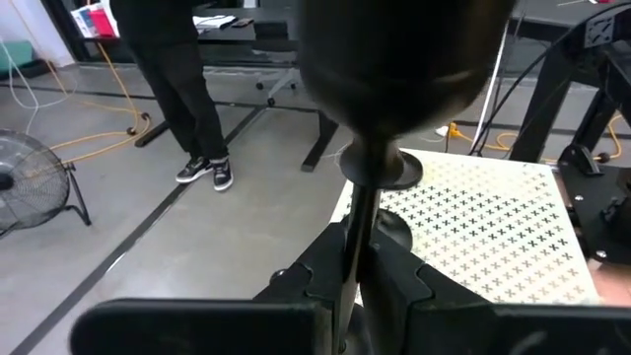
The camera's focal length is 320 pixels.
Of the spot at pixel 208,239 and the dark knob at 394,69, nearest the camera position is the dark knob at 394,69.
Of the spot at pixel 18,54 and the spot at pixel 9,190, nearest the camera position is the spot at pixel 9,190.
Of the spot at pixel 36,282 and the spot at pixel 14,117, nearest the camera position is the spot at pixel 36,282.
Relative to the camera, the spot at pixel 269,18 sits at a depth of 1.69 m.
